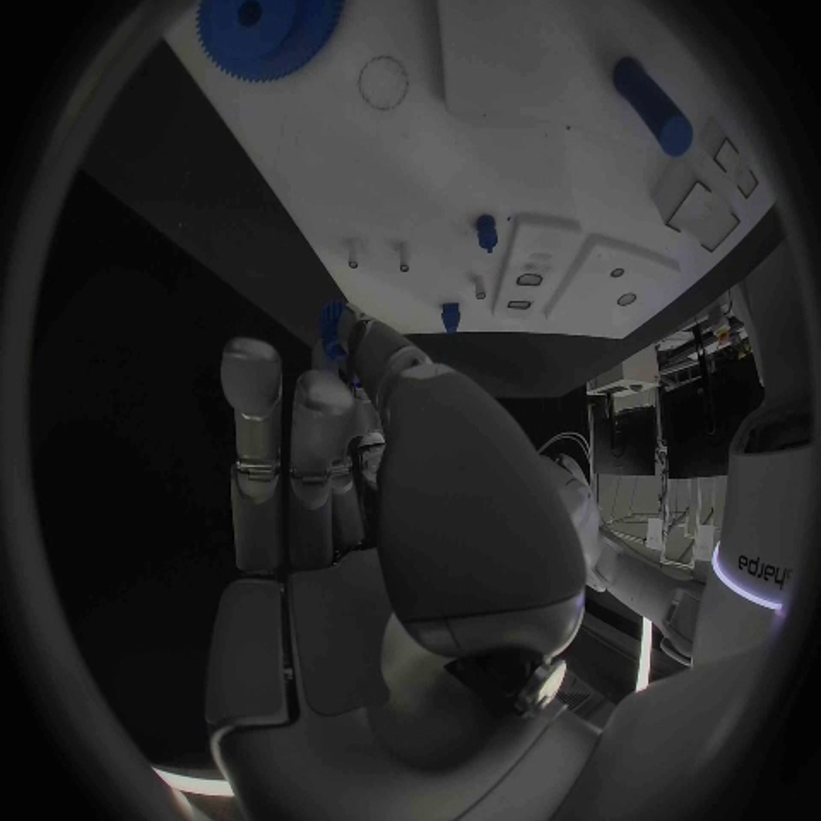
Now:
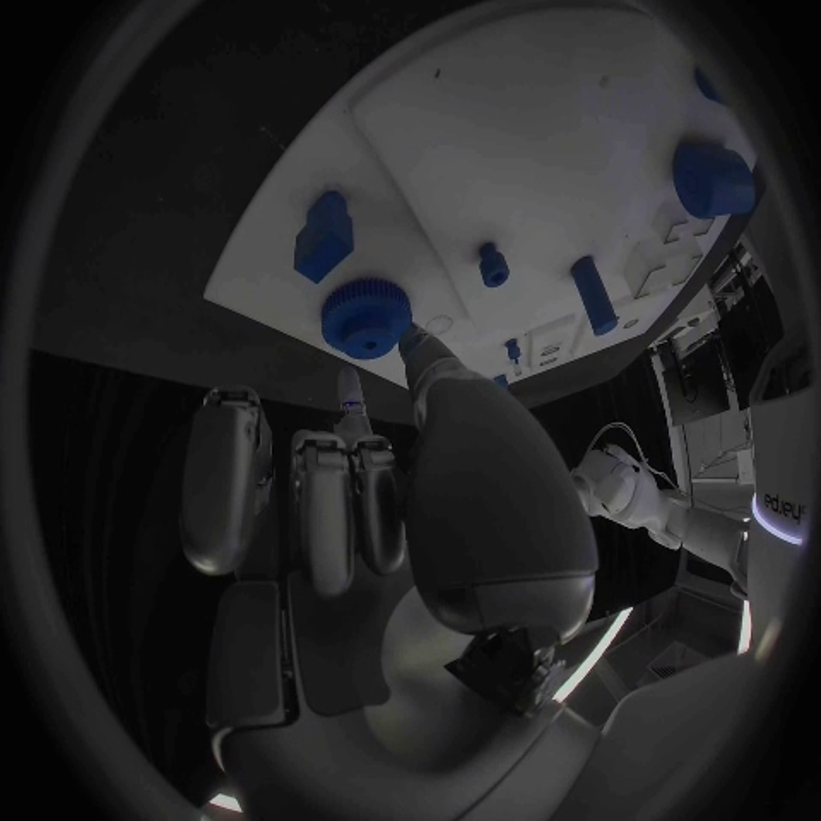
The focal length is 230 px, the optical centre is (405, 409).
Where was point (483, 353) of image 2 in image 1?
[441, 223]
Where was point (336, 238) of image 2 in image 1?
moved
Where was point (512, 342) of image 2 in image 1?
[488, 220]
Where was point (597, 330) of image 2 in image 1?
[667, 130]
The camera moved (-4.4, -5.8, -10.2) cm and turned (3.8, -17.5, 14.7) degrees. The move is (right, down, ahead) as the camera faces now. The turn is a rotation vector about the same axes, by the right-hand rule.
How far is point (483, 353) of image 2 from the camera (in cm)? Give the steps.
Match in image 1: (441, 223)
Lens distortion: too large to triangulate
Estimated depth ≈ 24.4 cm
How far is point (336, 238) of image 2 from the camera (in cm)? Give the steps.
Match in image 1: it moved, so can't triangulate
Estimated depth ≈ 6.9 cm
